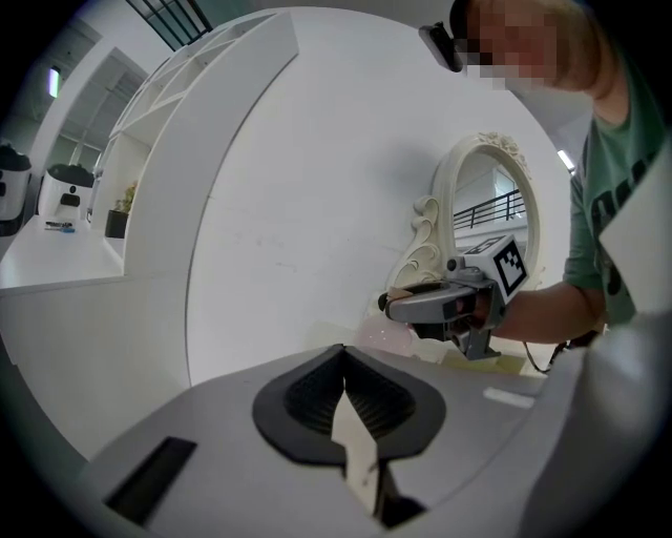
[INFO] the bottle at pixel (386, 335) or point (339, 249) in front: the bottle at pixel (386, 335)
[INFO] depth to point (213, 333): 46.8cm
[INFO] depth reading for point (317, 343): 45.3cm
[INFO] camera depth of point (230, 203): 43.8cm
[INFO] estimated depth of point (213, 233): 44.6cm
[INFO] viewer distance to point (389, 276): 43.6cm
